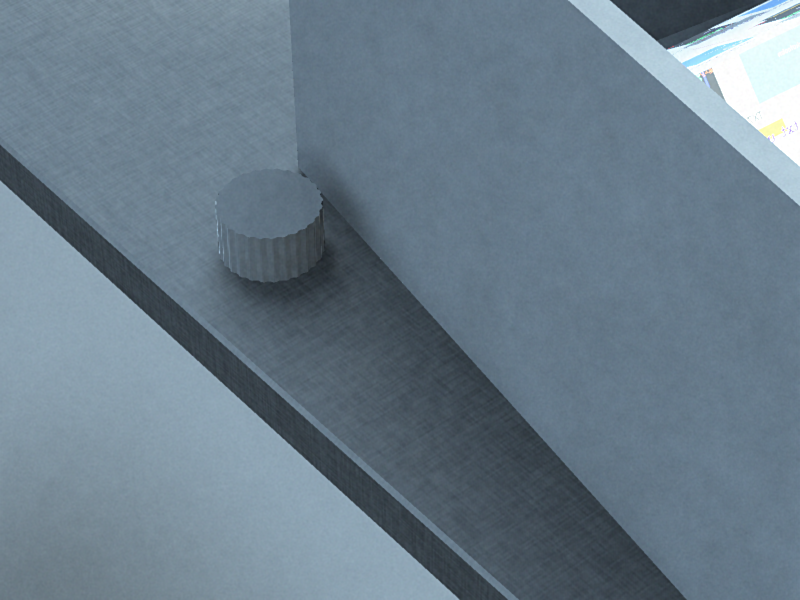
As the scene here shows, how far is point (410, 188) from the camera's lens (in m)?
0.97

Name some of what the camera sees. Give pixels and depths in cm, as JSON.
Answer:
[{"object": "cap", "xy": [270, 225], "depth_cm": 100.5}]

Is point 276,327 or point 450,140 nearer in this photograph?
point 450,140

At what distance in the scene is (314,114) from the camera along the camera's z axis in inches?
40.61

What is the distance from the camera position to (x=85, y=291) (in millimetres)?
2006

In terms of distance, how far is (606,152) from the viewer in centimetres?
80.8

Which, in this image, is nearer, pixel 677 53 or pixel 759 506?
pixel 759 506

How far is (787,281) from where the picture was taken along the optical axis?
73.5cm

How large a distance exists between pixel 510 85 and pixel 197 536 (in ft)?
3.29

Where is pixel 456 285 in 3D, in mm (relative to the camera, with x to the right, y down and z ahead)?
(23, -6, 964)

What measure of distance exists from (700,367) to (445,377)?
186 millimetres

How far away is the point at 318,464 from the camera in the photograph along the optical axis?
96.9cm

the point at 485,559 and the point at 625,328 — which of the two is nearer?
the point at 625,328

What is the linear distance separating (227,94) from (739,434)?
399 millimetres

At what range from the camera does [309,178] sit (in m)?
1.07

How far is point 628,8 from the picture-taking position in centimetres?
111.0

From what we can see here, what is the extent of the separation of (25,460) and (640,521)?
41.15 inches

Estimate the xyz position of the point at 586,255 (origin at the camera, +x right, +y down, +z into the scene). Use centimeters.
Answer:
(6.8, -1.6, 85.0)
